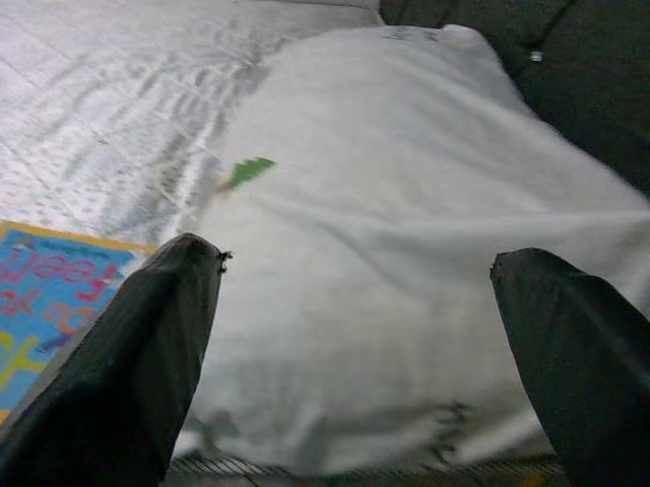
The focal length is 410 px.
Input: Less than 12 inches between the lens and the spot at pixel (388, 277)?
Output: Yes.
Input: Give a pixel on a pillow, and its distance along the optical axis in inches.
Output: (406, 213), 9.3 inches
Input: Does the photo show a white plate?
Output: No.
